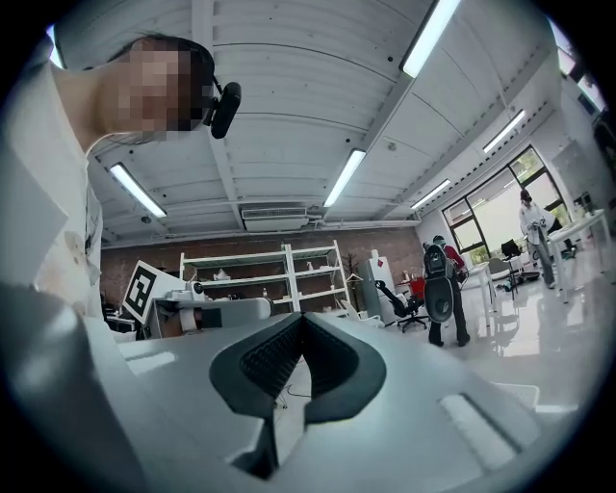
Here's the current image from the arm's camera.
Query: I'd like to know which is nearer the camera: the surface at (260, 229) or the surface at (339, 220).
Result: the surface at (260, 229)
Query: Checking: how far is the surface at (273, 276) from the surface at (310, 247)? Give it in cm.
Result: 129 cm
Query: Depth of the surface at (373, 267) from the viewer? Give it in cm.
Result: 299 cm
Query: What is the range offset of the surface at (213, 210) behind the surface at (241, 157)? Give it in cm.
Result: 87 cm
